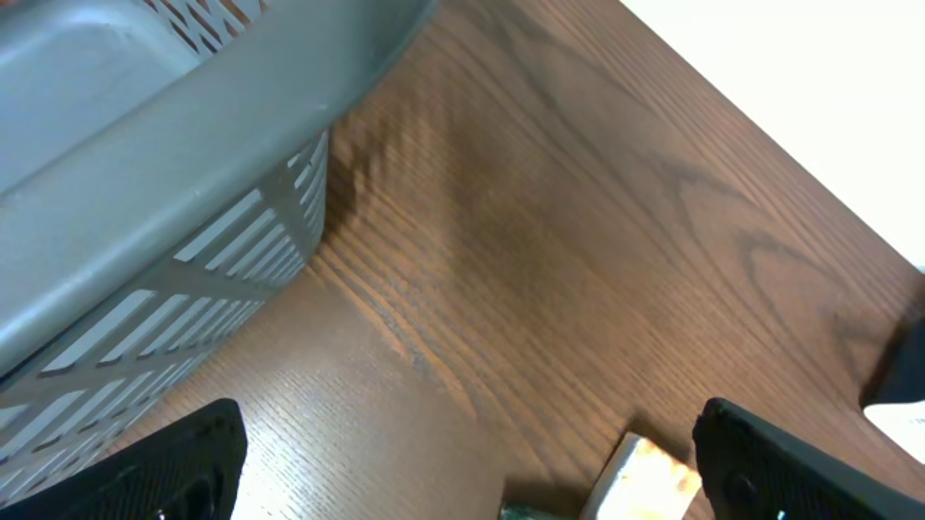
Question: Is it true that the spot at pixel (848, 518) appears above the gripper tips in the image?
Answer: No.

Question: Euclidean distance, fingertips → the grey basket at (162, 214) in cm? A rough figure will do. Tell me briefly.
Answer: The fingertips are 7 cm from the grey basket at (162, 214).

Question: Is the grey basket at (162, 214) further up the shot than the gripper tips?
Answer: Yes.

